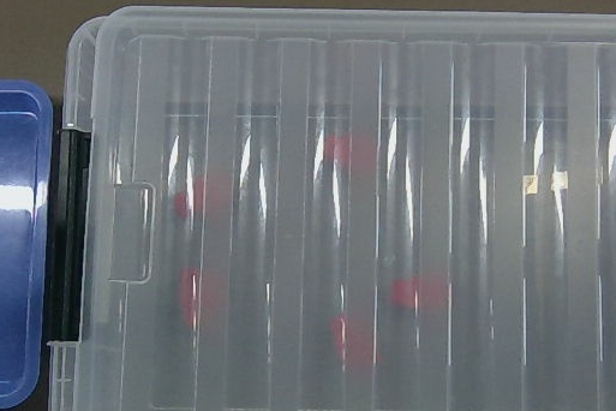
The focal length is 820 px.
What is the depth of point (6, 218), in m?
0.85
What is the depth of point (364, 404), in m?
0.67
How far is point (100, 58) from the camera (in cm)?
69.8
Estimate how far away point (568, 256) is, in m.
0.68
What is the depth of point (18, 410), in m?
0.84
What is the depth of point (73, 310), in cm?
67.8
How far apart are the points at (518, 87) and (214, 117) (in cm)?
25.8
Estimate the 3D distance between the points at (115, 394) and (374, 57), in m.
0.36
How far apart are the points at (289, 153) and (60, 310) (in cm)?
23.1
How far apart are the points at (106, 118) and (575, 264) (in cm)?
41.1
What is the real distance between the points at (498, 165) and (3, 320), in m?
0.52
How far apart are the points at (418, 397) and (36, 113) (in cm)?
49.0
